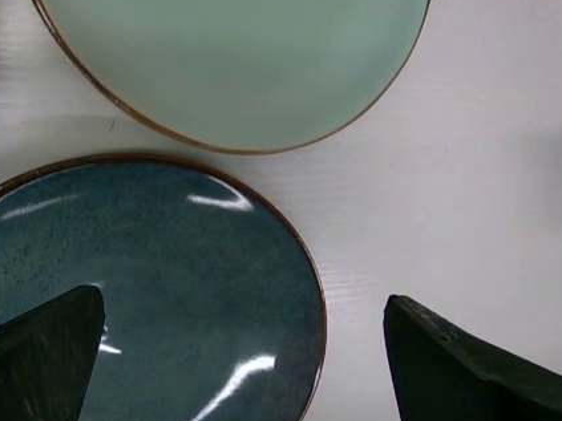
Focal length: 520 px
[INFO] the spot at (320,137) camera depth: 0.262 meters
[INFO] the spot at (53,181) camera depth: 0.214 meters
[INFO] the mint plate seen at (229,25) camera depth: 0.248 meters
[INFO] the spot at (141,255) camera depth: 0.253 meters
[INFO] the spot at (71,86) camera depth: 0.232 meters
